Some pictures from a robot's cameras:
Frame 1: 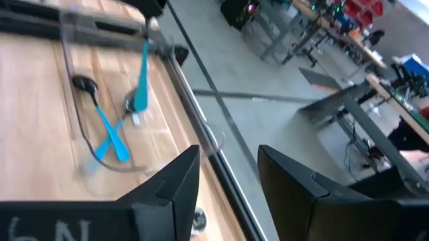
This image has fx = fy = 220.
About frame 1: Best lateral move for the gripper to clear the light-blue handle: right.
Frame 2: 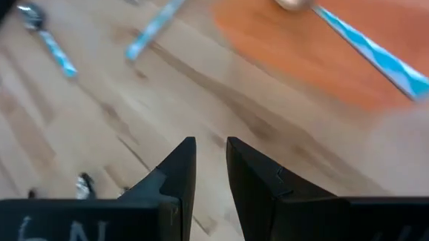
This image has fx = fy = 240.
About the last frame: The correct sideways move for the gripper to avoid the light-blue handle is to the left.
